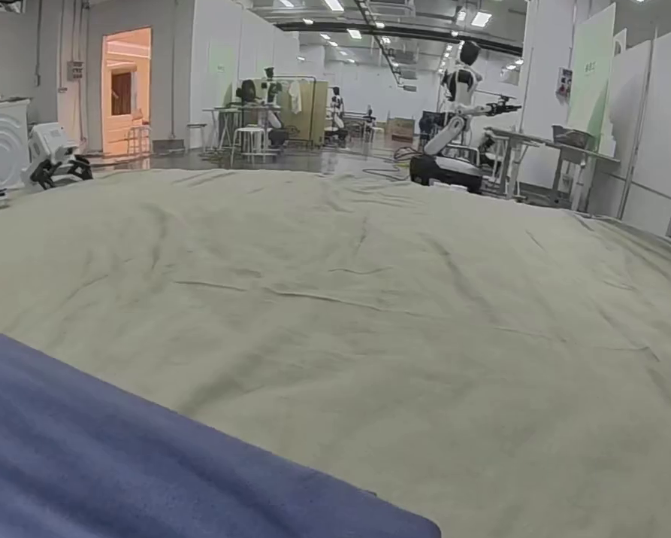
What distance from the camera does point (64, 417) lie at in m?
0.16

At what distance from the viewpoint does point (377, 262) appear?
42.5 centimetres

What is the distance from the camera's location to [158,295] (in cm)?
31.9

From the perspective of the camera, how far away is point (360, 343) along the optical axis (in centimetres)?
27.0

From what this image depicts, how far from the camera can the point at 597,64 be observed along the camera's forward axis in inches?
125.17

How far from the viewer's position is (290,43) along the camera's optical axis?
6.87 m

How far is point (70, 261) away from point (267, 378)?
0.30 meters

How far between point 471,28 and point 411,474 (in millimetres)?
7835

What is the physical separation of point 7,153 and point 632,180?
433.5 centimetres

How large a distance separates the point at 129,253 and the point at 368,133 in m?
6.73

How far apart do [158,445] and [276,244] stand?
322 millimetres

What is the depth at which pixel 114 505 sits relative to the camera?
0.13 meters

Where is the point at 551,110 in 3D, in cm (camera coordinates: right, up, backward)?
(280.0, 221.4, -507.0)

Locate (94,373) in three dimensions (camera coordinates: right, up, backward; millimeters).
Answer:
(-139, -54, -215)

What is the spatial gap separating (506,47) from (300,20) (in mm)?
3431

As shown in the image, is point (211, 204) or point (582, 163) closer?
point (211, 204)

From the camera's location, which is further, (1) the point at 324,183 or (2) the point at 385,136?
(2) the point at 385,136

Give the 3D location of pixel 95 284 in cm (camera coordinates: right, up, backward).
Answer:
(-20.7, -0.5, -33.6)

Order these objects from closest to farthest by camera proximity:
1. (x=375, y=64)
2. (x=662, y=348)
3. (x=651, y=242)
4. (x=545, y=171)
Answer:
(x=662, y=348)
(x=651, y=242)
(x=545, y=171)
(x=375, y=64)

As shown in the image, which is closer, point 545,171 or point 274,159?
point 545,171

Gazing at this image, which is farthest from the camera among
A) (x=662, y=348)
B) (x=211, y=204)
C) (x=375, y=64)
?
(x=375, y=64)

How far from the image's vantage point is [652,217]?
94.85 inches

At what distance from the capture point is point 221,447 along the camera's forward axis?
153mm
